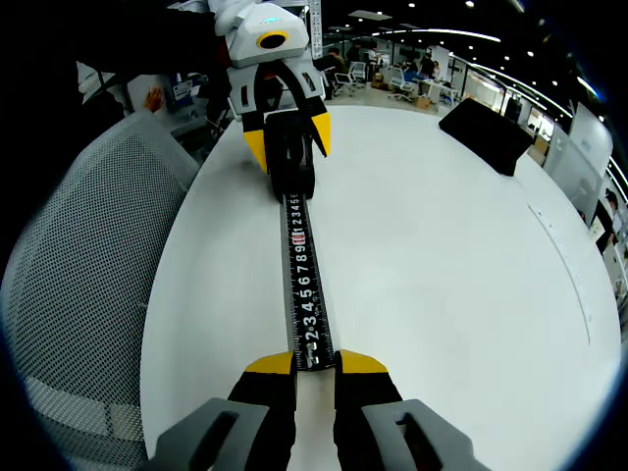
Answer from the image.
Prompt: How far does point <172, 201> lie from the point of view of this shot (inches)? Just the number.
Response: 9.5

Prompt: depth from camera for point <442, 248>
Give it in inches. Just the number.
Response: 7.0

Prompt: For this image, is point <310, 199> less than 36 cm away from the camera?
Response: Yes.

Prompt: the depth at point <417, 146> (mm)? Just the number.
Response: 300

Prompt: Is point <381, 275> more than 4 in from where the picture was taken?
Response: Yes.

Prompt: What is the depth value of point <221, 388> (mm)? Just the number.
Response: 112

